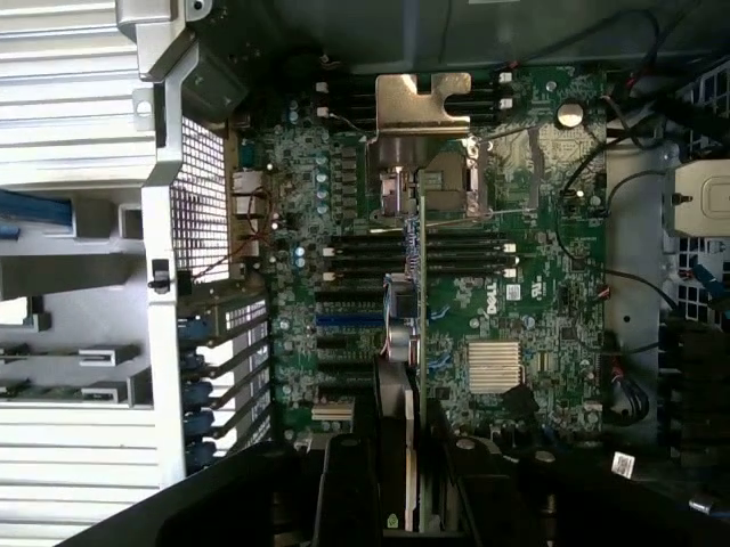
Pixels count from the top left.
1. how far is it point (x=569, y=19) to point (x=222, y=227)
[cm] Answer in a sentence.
Going straight from point (x=569, y=19) to point (x=222, y=227) covers 28.1 cm.
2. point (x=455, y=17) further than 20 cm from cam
yes
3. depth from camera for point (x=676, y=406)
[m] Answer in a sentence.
From the lens, point (x=676, y=406) is about 0.307 m away.
